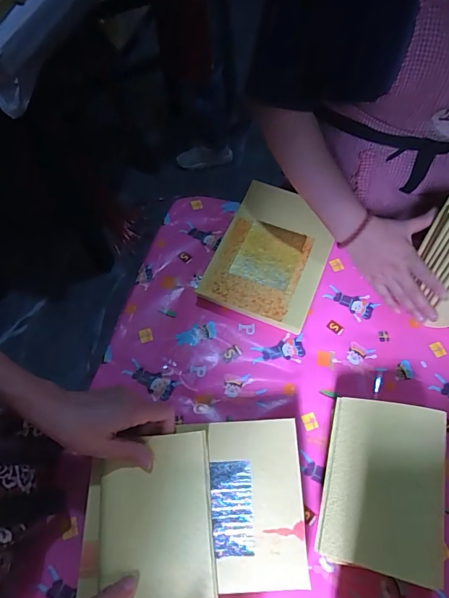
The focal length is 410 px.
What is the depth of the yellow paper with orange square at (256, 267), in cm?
62.7
